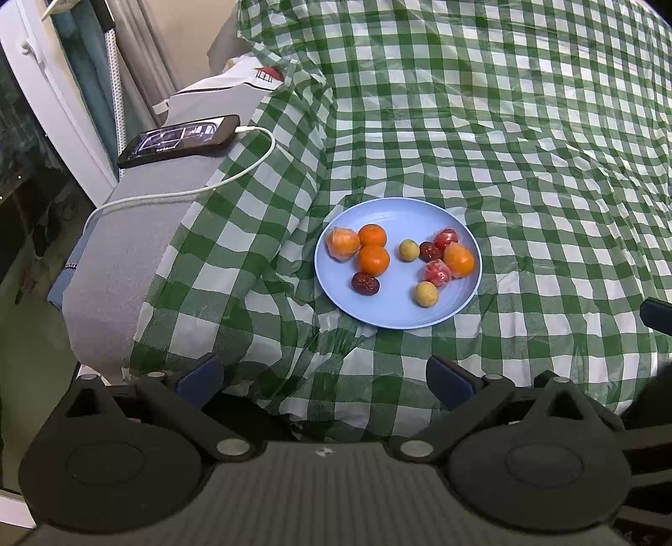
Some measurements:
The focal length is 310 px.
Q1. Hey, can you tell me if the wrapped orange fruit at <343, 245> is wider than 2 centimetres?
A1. Yes

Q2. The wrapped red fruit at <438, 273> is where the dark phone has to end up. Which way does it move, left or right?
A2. right

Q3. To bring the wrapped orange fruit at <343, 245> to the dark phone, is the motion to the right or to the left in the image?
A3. left

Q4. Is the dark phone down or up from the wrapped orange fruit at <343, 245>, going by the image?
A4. up

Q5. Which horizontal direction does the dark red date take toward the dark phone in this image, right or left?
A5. left

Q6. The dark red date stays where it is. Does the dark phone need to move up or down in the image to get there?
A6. down

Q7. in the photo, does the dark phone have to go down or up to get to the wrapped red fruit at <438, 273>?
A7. down

